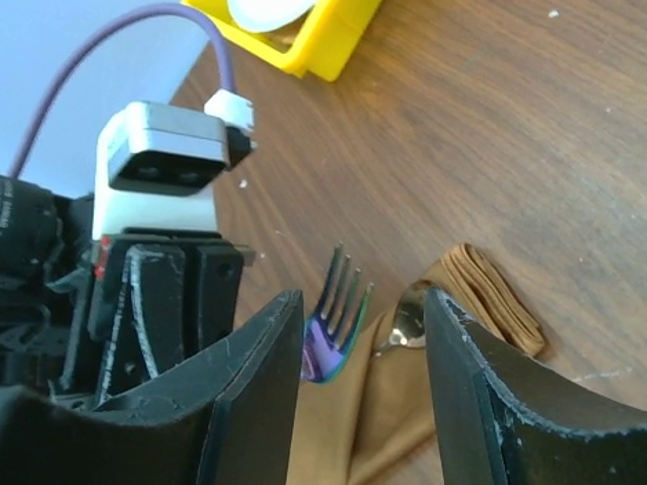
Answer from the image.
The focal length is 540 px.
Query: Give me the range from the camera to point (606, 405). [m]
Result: 0.071 meters
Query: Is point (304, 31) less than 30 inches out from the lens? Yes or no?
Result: Yes
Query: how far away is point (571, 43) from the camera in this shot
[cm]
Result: 34.3 centimeters
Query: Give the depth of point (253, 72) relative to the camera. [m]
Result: 0.588 meters
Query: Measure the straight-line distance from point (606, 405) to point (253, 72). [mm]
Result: 568 millimeters
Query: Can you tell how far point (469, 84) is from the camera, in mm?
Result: 392 millimeters
